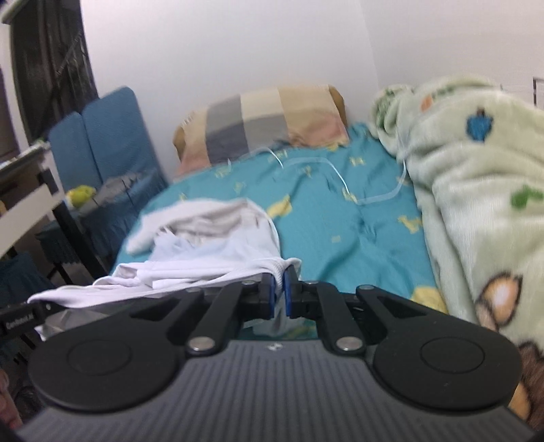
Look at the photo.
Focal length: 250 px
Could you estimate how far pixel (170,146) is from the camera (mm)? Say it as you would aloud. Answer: one thousand two hundred eighty-one millimetres
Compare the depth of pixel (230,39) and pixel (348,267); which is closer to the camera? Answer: pixel (348,267)
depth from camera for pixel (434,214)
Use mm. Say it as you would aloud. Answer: three hundred one millimetres
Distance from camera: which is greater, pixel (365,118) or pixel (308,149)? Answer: pixel (365,118)
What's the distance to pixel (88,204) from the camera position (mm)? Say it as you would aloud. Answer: nine hundred thirty-one millimetres
